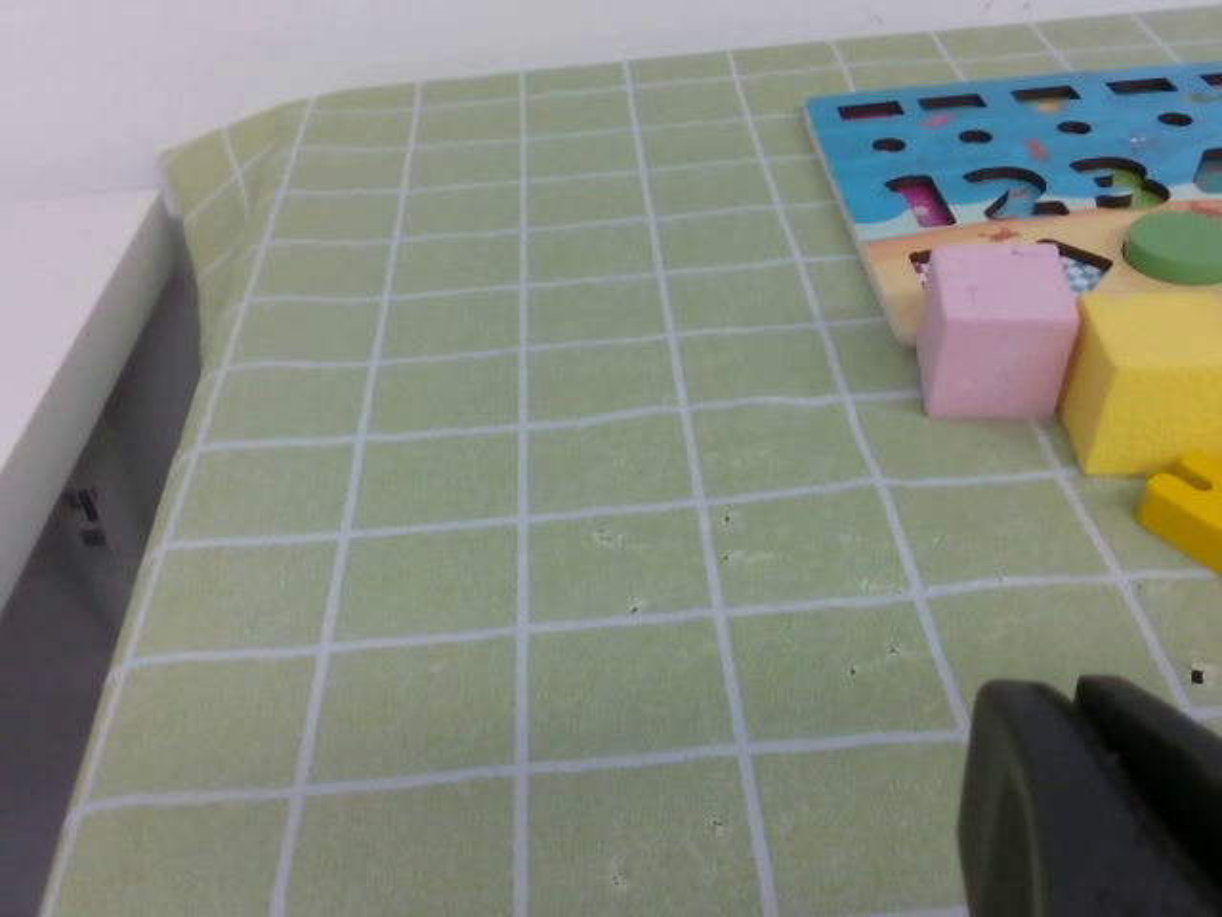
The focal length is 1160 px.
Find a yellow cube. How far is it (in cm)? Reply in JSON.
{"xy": [1150, 379], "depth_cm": 30.3}
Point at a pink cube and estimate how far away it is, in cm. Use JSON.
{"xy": [993, 329], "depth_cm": 32.4}
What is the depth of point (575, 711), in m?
0.278
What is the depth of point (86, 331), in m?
0.493
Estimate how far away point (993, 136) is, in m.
0.478
